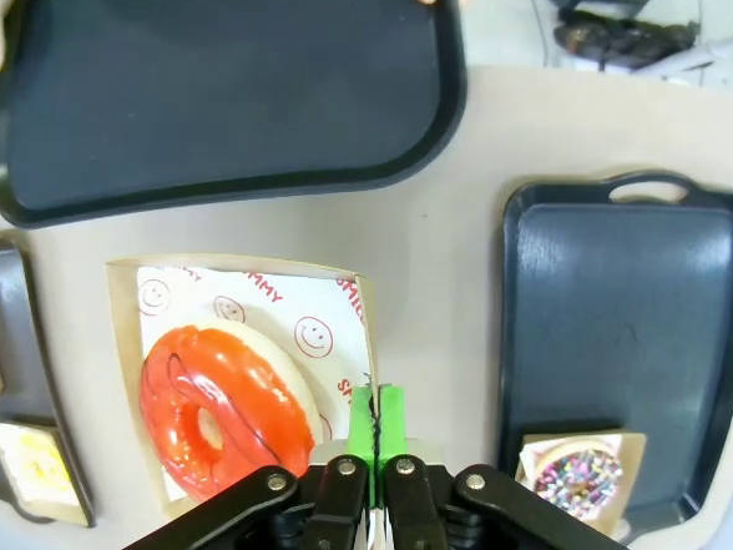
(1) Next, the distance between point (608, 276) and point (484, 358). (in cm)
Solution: About 13.8 cm.
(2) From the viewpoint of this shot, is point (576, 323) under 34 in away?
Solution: yep
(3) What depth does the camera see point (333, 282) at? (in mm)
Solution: 157 mm from the camera.
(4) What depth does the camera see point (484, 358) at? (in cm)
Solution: The depth is 39.9 cm.
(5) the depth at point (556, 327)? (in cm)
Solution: Point (556, 327) sits about 38.1 cm away.
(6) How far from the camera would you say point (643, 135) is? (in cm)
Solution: Its depth is about 34.8 cm.
